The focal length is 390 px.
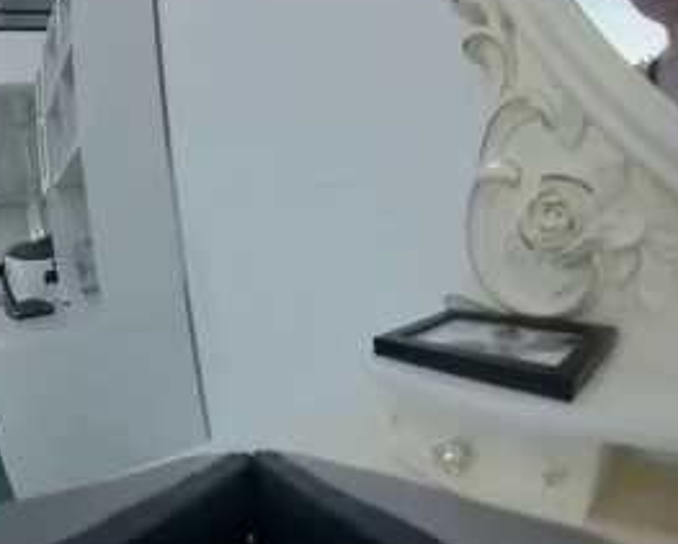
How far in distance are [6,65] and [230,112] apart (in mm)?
2825

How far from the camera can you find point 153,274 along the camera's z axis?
39.37 inches

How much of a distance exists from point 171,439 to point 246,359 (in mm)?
463

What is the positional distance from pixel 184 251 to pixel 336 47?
0.750 m

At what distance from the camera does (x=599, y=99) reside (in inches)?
9.93

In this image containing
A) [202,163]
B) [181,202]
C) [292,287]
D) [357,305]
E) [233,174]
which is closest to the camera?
[357,305]

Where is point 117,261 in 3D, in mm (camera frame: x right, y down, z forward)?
(-586, -24, 925)

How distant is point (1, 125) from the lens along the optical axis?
212.4 cm

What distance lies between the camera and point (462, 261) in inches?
16.91

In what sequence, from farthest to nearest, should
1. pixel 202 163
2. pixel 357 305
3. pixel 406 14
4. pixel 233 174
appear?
pixel 202 163 → pixel 233 174 → pixel 357 305 → pixel 406 14

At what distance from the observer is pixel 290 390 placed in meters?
0.739

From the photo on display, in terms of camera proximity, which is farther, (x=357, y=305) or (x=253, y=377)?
(x=253, y=377)

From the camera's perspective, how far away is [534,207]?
0.986 ft

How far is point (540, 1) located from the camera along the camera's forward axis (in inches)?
10.21

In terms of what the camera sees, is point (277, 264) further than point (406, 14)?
Yes

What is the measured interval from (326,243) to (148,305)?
25.95 inches

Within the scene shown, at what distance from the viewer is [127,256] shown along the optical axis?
945 millimetres

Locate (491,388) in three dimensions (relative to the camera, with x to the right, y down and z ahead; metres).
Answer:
(0.097, 0.072, 0.242)

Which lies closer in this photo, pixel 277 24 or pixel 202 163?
pixel 277 24

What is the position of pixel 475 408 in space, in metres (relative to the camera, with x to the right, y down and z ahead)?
(0.085, 0.083, 0.235)

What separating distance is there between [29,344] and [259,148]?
75.2 cm

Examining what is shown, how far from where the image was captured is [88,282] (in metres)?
1.376

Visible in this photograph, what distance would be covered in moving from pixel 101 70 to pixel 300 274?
821mm
